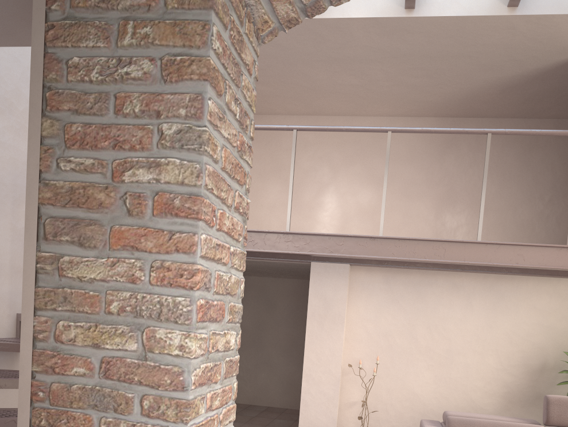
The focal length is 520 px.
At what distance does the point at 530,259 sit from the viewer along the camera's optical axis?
4.54 metres

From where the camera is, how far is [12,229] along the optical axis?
13.1 ft

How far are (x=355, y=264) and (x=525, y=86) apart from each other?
9.68ft

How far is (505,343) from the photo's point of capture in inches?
199

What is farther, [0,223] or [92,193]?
[0,223]

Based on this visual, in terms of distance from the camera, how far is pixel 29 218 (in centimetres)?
133

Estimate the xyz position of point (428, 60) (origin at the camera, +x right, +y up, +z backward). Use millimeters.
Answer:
(1545, 1568, -6095)

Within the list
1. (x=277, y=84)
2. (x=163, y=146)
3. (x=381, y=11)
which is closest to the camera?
(x=163, y=146)

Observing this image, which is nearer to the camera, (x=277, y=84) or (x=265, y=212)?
(x=277, y=84)

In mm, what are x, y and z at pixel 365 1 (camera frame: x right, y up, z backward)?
(768, 1892, -5492)

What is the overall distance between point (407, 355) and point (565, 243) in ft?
10.1

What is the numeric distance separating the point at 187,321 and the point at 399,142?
6715mm

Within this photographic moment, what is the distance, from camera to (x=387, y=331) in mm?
5325

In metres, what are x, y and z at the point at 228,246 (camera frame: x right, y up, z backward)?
(-0.15, -0.09, -1.45)

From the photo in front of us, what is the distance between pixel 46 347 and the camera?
127 centimetres

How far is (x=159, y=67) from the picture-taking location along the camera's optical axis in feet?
4.41

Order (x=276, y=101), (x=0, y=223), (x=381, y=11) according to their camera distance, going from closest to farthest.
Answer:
(x=0, y=223) < (x=381, y=11) < (x=276, y=101)

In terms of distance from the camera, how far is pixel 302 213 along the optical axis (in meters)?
7.64

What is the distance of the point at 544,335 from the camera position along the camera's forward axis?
5.01 m

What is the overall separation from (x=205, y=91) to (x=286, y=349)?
22.9ft

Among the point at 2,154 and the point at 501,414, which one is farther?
the point at 501,414

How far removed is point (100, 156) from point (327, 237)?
3712 millimetres

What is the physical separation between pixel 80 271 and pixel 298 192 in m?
6.48
